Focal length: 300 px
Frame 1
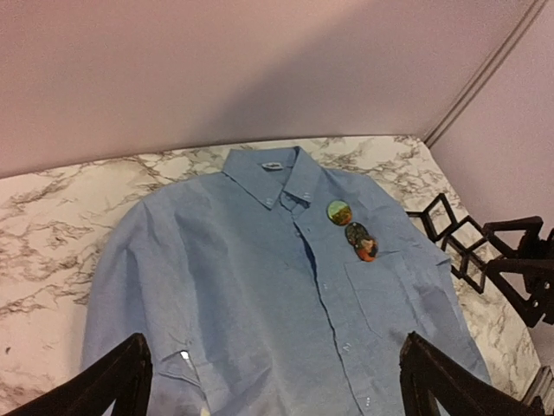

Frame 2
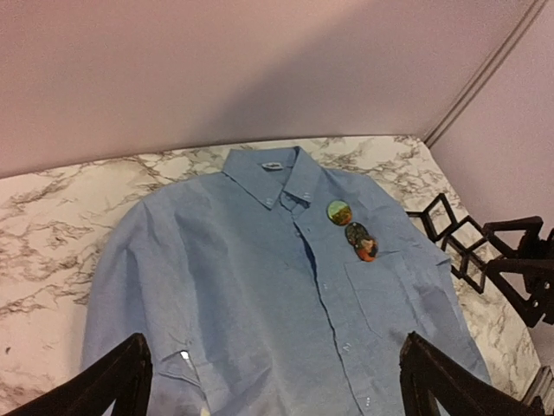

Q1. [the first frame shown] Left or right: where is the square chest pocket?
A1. right

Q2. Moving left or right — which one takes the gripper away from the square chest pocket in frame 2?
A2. left

